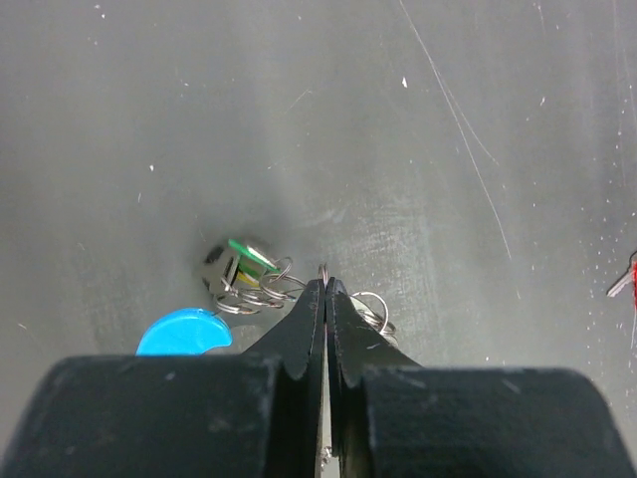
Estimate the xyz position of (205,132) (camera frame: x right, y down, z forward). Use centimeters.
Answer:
(-6.9, -6.3, 22.8)

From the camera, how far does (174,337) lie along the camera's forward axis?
189 millimetres

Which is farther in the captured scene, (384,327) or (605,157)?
(605,157)

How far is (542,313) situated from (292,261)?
0.21 meters

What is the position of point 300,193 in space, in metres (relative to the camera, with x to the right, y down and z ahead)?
(-0.015, -0.029, 0.246)

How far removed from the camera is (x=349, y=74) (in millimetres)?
247

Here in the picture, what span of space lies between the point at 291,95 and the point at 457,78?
0.387 feet

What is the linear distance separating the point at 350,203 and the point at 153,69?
0.14m

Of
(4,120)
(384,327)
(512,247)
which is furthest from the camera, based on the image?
(512,247)

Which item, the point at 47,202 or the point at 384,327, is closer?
the point at 47,202

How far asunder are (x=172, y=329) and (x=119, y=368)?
6.56 inches

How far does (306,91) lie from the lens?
0.790 ft

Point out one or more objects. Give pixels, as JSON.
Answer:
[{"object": "keyring", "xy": [184, 332]}]

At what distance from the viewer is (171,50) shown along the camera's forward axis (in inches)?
8.62

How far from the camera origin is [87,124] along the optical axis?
0.21 metres

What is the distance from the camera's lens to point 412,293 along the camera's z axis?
273mm

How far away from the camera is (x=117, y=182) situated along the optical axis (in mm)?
218

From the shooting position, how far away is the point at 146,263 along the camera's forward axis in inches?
8.90
